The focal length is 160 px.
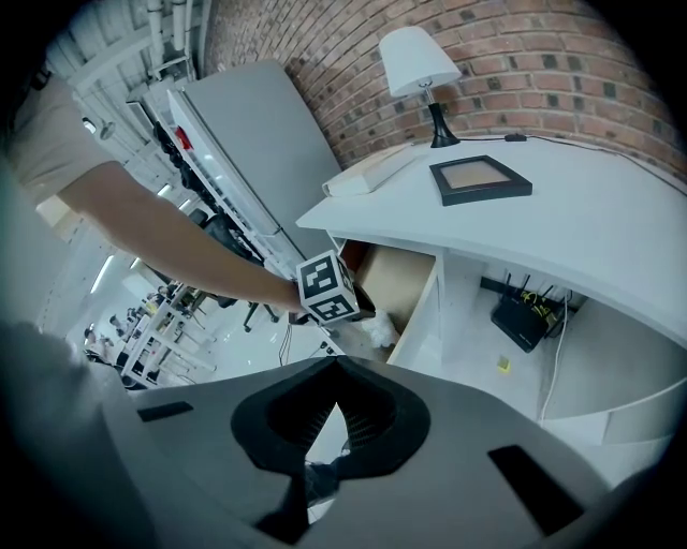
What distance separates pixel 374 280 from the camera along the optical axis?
494mm

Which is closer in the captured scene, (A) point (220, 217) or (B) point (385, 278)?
(B) point (385, 278)

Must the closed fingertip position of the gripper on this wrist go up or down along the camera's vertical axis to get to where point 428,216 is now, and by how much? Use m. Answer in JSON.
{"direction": "up", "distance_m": 0.122}

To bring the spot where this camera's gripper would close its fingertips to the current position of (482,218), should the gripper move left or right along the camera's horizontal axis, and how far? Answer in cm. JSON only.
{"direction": "right", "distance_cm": 14.8}

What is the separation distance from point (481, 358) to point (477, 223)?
0.805m

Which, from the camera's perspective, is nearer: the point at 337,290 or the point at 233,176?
the point at 337,290

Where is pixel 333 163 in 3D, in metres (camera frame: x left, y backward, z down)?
(0.053, -0.810, -0.627)

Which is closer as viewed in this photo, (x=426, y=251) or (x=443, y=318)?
(x=426, y=251)

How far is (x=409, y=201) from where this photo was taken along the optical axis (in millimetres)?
218

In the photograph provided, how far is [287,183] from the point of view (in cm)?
69.5

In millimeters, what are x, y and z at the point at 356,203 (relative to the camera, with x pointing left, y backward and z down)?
(-29, -310, -144)

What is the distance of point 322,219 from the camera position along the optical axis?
1.124ft

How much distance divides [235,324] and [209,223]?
1.197 metres

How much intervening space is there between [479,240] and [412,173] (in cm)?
26.1

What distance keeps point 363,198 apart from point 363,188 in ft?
0.090

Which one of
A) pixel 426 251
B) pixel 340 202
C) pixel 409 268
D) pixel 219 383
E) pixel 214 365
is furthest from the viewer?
pixel 214 365

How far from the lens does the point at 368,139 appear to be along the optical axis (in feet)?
2.169

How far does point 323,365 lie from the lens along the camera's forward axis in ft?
0.308

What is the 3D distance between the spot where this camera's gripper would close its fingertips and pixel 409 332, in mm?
221

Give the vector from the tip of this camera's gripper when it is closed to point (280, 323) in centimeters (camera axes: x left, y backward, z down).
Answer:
(54.5, -125.8, 38.1)

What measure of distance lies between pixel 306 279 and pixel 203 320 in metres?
3.311

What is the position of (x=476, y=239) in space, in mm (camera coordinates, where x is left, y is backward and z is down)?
(-120, -120, -32)

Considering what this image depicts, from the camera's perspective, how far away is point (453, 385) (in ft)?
0.202

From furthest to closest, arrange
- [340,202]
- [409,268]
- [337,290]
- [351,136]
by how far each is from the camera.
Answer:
[351,136]
[409,268]
[340,202]
[337,290]

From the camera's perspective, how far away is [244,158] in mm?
542

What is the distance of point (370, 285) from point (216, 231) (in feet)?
5.151

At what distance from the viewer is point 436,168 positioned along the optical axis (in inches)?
9.04
